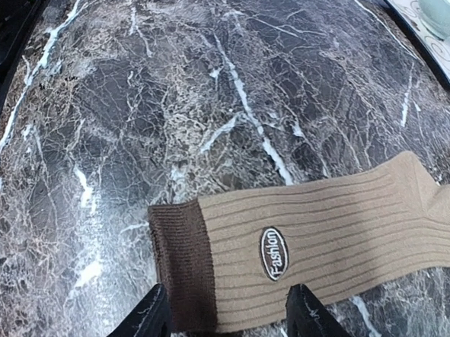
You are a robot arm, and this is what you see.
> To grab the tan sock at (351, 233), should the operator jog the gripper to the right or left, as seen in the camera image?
Right
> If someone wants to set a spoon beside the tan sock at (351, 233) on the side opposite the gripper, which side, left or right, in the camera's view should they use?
Right
